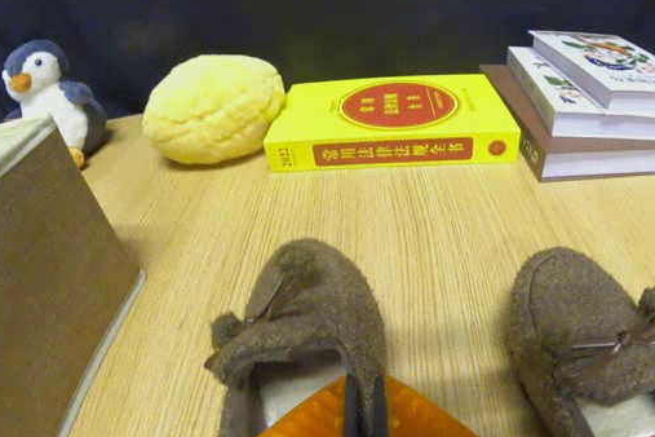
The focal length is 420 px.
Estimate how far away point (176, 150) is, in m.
0.410
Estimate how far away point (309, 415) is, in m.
0.114
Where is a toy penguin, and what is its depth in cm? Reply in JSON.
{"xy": [49, 91], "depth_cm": 42.9}
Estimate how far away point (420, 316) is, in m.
0.269
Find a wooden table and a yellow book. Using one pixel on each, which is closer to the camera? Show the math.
Wooden table: at (433, 242), depth ~ 32.9 cm
Yellow book: at (392, 122), depth ~ 42.1 cm
Comparison: 32.9 < 42.1
Closer to the camera: wooden table
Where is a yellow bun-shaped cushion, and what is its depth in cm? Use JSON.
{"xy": [213, 107], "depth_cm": 39.1}
